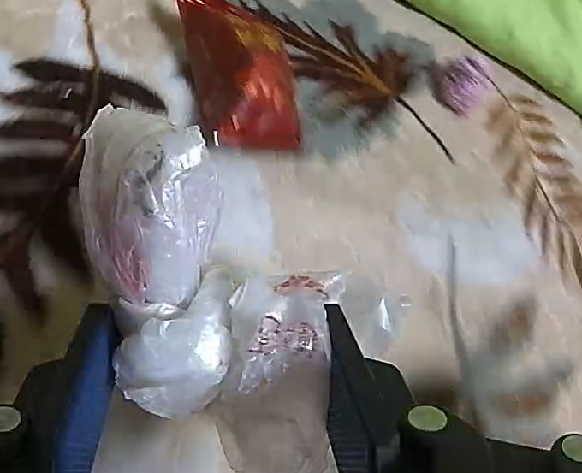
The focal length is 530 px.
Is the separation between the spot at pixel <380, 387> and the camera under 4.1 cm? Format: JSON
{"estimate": false}
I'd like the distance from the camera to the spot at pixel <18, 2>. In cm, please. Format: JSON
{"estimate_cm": 15.2}
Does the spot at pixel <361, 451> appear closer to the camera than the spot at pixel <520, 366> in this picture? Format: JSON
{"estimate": true}
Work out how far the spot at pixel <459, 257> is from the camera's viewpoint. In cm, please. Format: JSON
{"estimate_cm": 23.7}
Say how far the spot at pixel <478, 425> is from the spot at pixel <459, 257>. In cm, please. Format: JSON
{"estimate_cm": 7.8}
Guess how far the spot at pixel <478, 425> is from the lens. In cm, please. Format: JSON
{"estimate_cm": 20.2}
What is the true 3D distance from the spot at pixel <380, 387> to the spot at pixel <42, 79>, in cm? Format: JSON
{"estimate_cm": 14.4}
